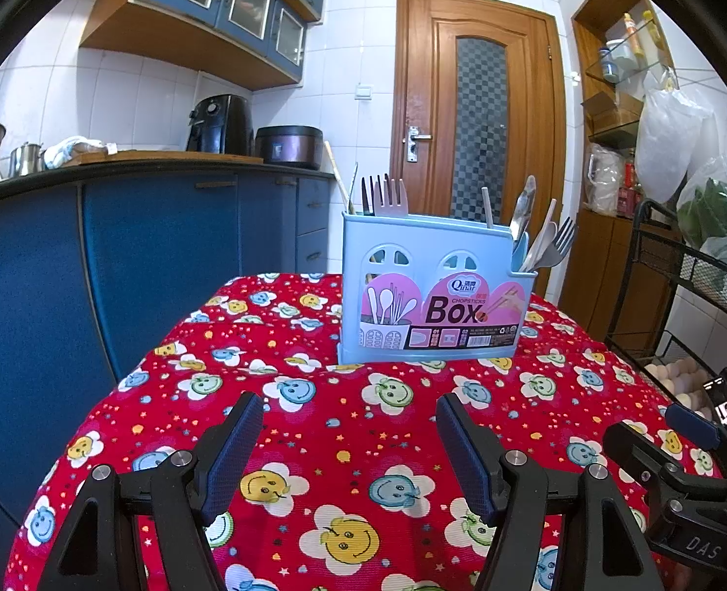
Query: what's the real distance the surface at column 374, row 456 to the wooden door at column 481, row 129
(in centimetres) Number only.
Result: 148.0
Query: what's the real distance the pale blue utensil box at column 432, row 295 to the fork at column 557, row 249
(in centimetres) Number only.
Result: 13.9
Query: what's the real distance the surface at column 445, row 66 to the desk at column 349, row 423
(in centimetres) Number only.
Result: 157.8
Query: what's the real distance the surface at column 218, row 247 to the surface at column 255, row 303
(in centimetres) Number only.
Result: 40.0
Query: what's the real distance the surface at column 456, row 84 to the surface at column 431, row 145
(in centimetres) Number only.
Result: 36.3
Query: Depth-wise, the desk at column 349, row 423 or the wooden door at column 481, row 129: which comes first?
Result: desk
